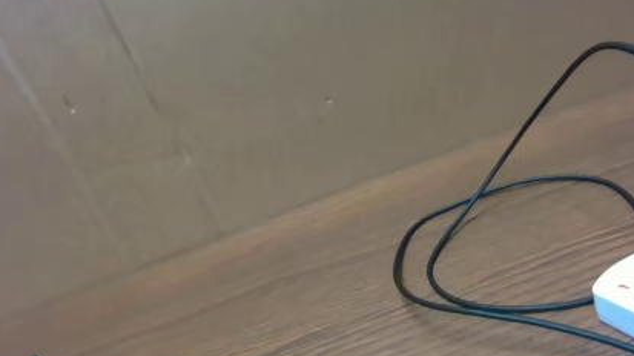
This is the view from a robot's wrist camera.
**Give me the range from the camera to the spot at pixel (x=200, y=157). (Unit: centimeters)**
About 63.1 centimeters.

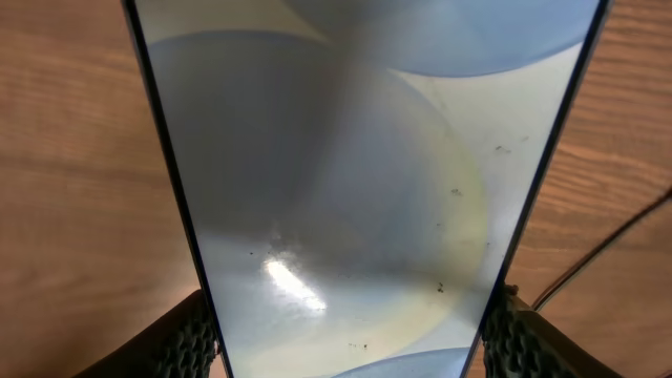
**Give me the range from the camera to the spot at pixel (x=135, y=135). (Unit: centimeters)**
About 22.2 centimeters.

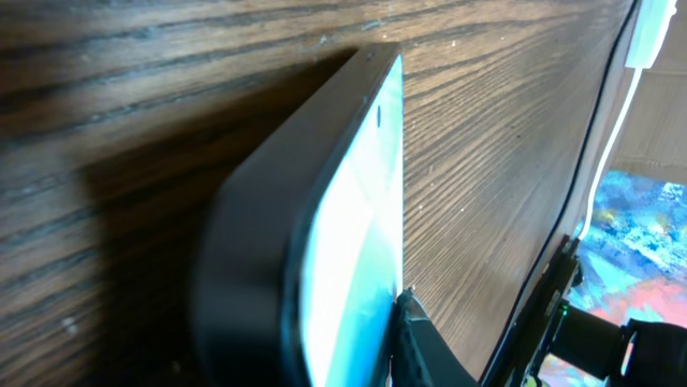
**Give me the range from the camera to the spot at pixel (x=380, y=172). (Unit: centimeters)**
About 7.1 centimeters.

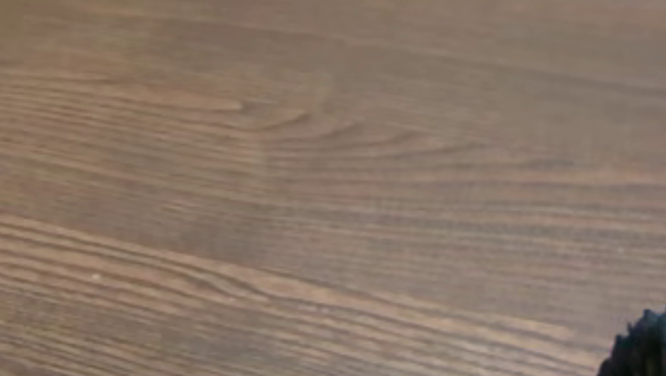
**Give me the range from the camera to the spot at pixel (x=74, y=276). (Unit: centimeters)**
About 29.7 centimeters.

